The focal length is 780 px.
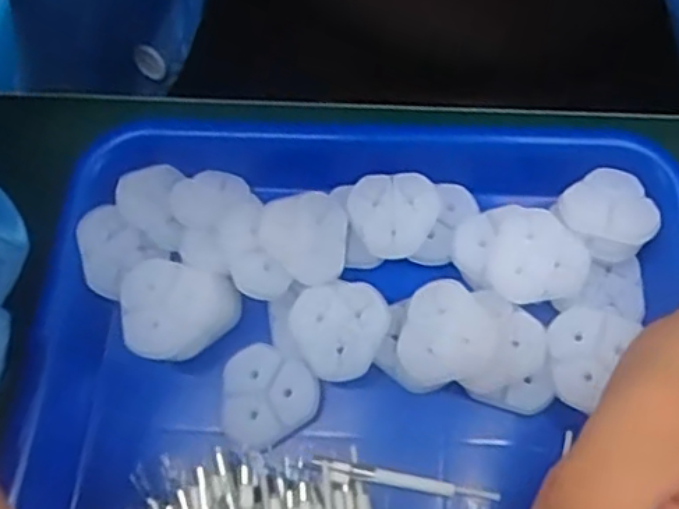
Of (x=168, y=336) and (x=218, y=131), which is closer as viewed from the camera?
(x=168, y=336)

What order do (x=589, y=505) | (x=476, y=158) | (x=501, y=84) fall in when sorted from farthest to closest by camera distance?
(x=501, y=84)
(x=476, y=158)
(x=589, y=505)

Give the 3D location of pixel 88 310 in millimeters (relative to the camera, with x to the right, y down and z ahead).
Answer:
(-99, 22, 319)

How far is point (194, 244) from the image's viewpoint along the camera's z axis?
1.032ft

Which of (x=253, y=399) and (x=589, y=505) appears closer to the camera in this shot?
(x=589, y=505)

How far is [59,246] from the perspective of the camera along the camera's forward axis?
31.7cm

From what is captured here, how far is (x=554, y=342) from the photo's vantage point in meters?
0.290

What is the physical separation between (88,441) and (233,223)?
3.92 inches

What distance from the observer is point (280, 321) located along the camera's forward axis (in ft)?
1.025

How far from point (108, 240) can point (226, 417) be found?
8.4 cm

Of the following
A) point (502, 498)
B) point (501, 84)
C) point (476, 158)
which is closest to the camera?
point (502, 498)

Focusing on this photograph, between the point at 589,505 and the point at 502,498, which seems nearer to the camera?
the point at 589,505

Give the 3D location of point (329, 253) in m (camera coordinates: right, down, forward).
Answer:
(-0.003, -0.001, 0.309)

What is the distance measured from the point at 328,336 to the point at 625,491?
0.485 feet

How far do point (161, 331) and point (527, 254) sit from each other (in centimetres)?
14.0

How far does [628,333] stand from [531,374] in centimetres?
3.8

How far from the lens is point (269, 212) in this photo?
12.07 inches

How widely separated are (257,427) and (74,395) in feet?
0.234

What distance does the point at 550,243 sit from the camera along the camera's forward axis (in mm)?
293

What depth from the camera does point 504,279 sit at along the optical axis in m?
0.292

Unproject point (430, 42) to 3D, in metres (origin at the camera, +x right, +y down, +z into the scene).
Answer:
(0.050, -0.116, 0.421)

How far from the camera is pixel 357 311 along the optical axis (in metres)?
0.302

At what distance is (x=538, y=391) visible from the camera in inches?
11.44
